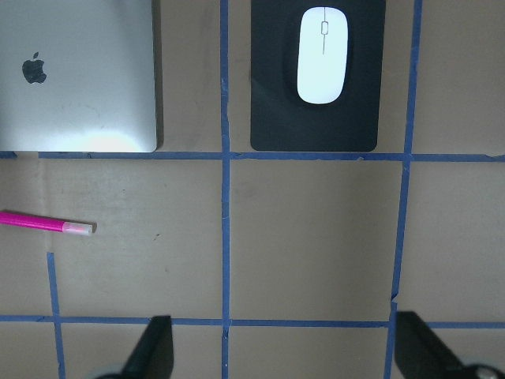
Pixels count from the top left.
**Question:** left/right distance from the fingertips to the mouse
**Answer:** Right 7.0 centimeters

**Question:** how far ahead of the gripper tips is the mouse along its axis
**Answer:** 30.3 centimeters

